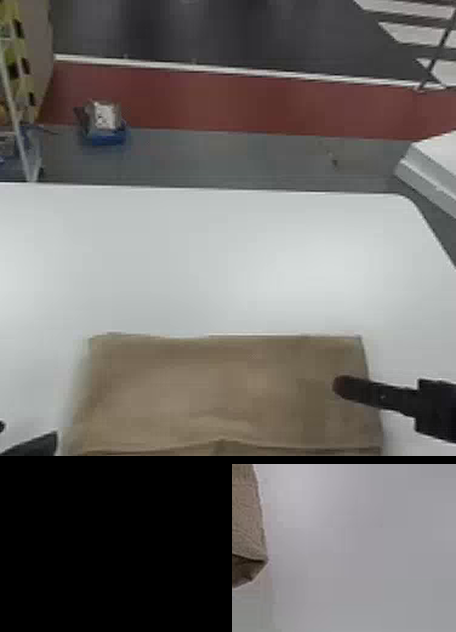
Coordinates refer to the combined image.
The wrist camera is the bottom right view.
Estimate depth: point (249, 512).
In this image, the depth of point (249, 512) is roughly 226 mm.
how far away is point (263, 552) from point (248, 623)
Point (248, 623) and point (263, 552) are 50 mm apart.
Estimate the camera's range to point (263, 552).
From the look of it, point (263, 552) is 222 mm from the camera.
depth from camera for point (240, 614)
Measured from the camera, point (240, 614) is 226 mm away.
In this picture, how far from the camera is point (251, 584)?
Looking through the camera, point (251, 584) is about 240 mm away.
